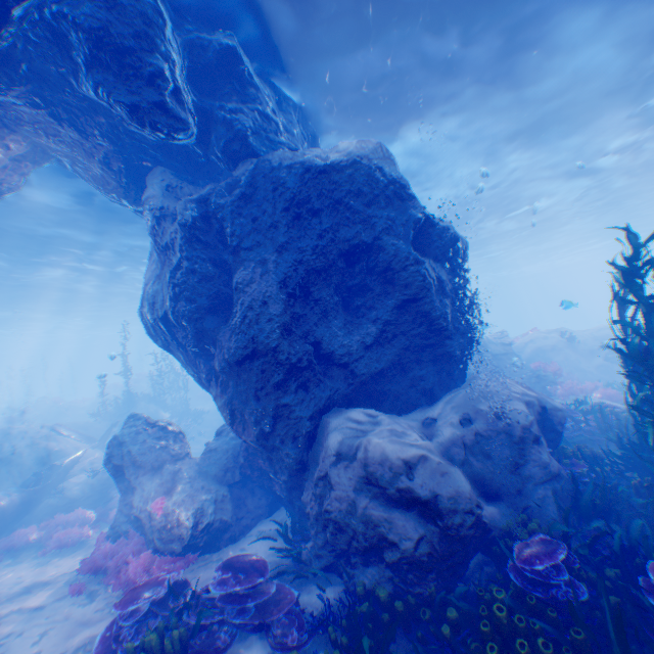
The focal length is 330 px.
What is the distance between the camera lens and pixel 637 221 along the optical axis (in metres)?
35.3

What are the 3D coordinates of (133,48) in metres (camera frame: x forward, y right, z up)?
(6.16, -3.65, 5.25)

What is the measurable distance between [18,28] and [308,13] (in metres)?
5.79

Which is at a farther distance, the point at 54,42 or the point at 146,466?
the point at 146,466

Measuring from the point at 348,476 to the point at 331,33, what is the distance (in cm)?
1059

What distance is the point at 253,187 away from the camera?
804cm

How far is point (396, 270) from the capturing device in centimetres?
805

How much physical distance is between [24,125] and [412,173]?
14.9 metres

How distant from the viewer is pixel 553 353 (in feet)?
71.7

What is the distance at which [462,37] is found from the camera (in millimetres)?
9055

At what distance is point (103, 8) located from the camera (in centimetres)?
575

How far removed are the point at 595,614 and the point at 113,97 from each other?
38.2ft

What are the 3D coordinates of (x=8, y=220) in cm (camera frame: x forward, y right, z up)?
(1532, -1491, 500)

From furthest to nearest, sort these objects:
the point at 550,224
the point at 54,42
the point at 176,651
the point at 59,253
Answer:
the point at 550,224 > the point at 59,253 > the point at 54,42 > the point at 176,651

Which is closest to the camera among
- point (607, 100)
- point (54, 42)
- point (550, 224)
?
point (54, 42)

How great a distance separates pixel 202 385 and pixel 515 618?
9.76m

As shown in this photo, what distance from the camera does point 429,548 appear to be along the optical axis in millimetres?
5277

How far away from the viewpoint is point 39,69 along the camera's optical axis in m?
6.45

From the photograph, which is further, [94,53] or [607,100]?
[607,100]

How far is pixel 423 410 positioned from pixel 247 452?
5.09 m

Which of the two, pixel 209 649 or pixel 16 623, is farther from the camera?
pixel 16 623

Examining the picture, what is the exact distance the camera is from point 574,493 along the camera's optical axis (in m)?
6.70

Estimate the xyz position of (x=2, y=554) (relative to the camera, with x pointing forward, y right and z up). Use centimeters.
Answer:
(1132, -1123, -787)
